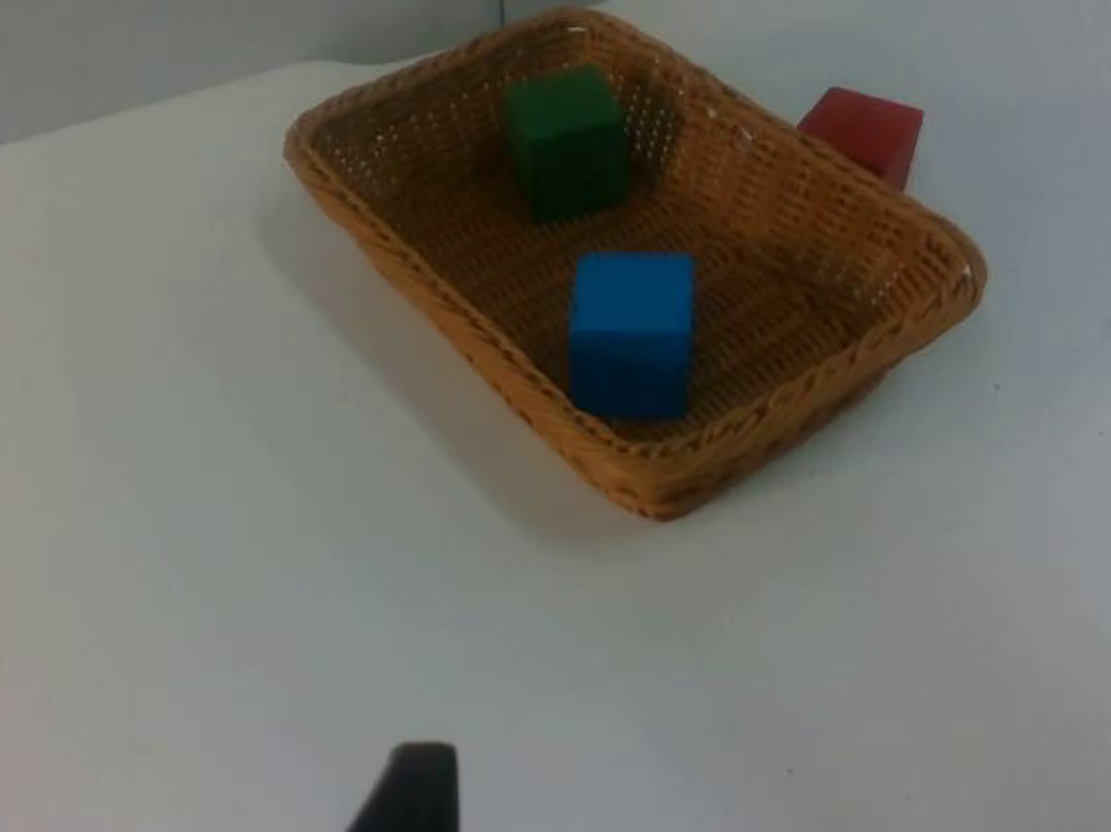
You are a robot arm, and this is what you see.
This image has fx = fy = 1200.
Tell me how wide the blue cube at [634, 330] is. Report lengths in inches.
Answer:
1.9 inches.
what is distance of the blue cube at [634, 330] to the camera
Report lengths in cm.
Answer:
48.0 centimetres.
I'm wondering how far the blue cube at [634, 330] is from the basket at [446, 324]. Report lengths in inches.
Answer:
3.1 inches.
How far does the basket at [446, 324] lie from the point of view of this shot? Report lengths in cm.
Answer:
49.7 centimetres.
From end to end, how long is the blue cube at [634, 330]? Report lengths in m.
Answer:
0.070 metres.
